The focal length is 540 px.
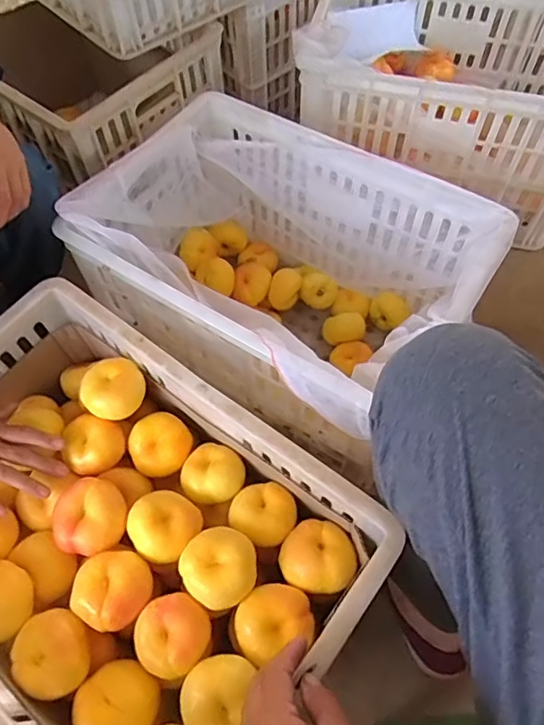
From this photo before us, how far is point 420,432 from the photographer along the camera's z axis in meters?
0.382

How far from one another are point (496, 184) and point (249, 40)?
0.521 meters

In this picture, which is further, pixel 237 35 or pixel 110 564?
pixel 237 35

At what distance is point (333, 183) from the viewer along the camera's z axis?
0.791 m

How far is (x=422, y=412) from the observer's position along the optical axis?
0.379 m

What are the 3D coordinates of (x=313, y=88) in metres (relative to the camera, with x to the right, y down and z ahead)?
(0.067, -0.443, 0.867)

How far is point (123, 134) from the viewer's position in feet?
2.824

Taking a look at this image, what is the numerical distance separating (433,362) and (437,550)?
143 mm

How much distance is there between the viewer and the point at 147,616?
20.38 inches

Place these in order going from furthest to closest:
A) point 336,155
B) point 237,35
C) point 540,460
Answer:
point 237,35 → point 336,155 → point 540,460

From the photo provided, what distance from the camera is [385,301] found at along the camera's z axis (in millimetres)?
903

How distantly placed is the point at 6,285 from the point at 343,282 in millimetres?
549

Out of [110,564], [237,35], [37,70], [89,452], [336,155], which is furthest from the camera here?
[37,70]

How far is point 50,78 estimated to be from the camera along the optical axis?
121.2 cm

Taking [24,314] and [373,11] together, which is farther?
[373,11]

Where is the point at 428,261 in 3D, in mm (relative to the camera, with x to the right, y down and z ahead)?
(233, -150, 797)

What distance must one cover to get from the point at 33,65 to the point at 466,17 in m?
0.910

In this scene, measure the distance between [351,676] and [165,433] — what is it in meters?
0.398

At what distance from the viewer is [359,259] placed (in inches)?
34.61

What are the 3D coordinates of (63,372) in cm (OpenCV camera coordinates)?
(-27.6, 1.4, 70.9)

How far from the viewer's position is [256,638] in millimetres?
504

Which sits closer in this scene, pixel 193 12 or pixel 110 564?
pixel 110 564

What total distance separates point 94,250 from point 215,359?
0.207 metres
